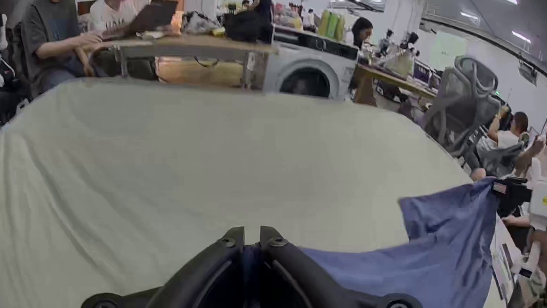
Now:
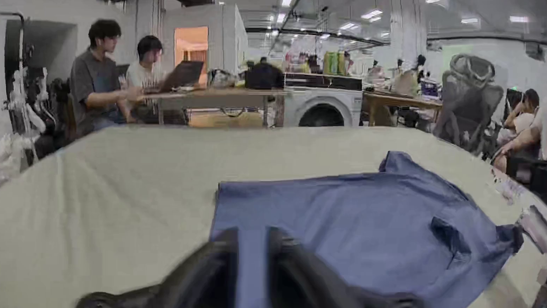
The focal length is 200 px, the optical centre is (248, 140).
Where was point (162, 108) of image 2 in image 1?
[125, 55]
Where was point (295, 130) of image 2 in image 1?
[281, 98]
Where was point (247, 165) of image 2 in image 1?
[226, 156]
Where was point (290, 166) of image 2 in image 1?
[279, 162]
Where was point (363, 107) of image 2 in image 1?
[353, 78]
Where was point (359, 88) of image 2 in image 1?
[353, 57]
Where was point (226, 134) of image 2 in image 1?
[198, 99]
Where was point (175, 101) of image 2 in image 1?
[140, 48]
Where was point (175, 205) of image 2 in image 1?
[136, 233]
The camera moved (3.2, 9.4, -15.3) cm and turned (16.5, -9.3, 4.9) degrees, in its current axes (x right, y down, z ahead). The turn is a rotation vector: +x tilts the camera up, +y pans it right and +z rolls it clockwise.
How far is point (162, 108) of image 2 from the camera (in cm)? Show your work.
Same point in image 1: (125, 55)
Lens distortion: too large to triangulate
Estimated depth: about 135.2 cm
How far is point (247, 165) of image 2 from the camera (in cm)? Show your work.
Same point in image 1: (226, 156)
Lens distortion: small
With the camera's turn undone = (226, 156) rotated by (-16.5, 9.3, -4.9) degrees = (262, 217)
Parallax in y = 217 - 165 = 52 px
Pixels from centre = 217 - 140 = 77 px
Depth = (focal length * move down - pixels from centre * move ahead) / parallax = (200 * 9.4 - 77 * (-15.3)) / 52 = (1880 - (-1178.1)) / 52 = 3058.1 / 52 = 58.8 cm
